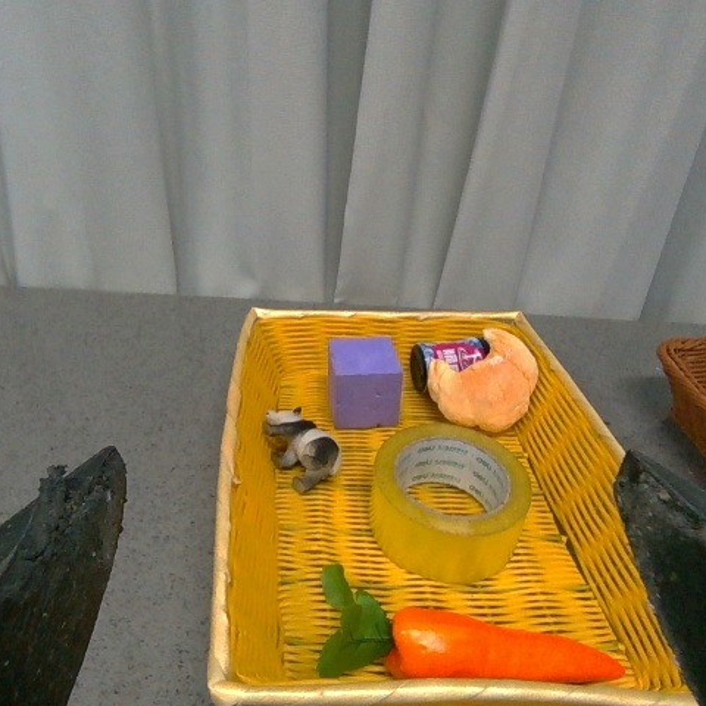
**Question:** The tape: left or right of the hand?
**Answer:** right

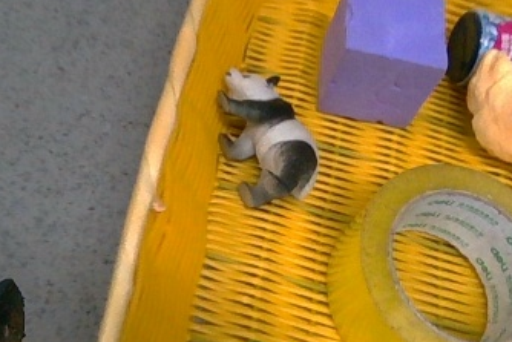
**Question:** The tape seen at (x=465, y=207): left or right of the hand?
**Answer:** right

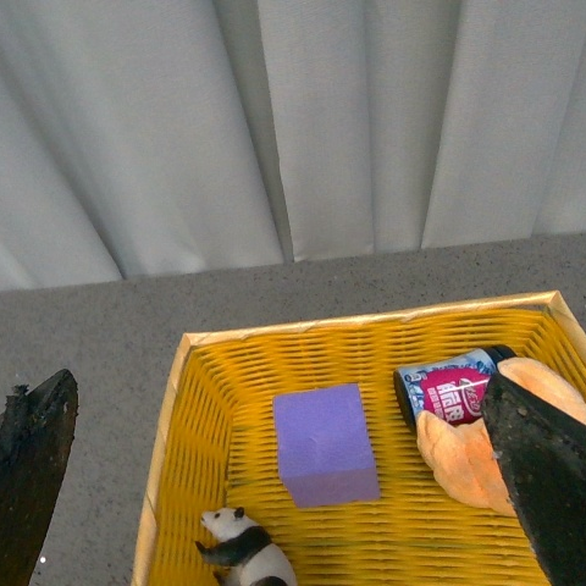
**Question:** The basket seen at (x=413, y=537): left or right of the hand?
**Answer:** right

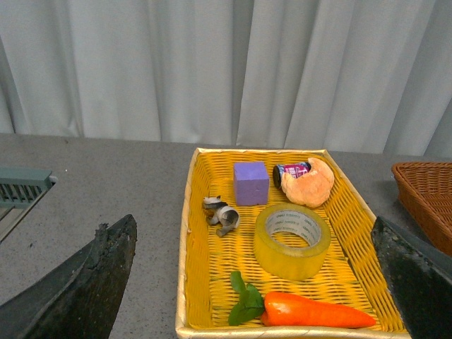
**Question:** The basket seen at (x=349, y=279): left or right of the hand?
**Answer:** right

